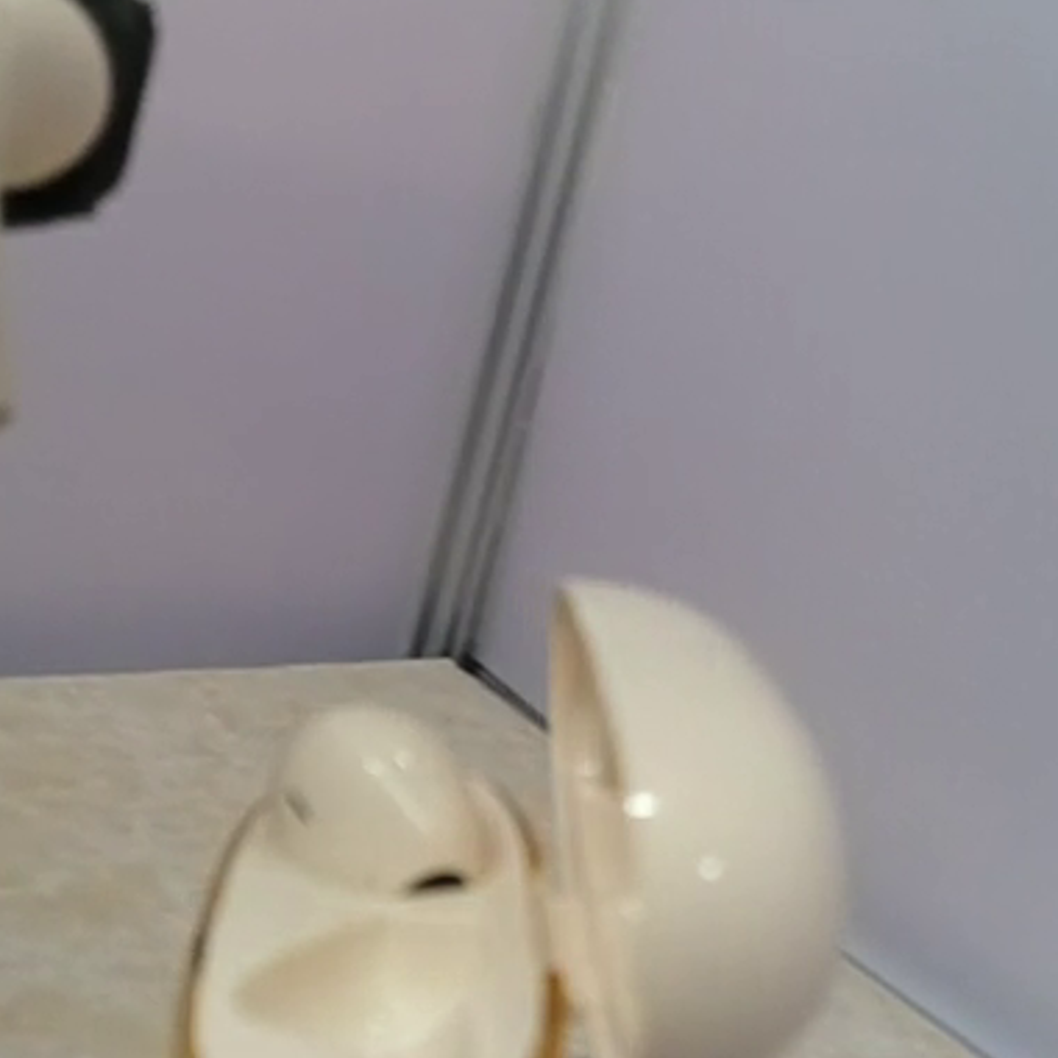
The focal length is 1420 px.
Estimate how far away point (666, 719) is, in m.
0.083
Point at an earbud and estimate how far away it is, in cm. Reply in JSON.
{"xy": [371, 808], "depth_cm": 9.3}
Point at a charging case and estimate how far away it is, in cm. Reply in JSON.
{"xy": [446, 989], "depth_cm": 8.2}
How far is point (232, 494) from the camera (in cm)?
90.3
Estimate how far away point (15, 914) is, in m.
0.579
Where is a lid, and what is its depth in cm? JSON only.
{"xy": [700, 989], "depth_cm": 7.0}
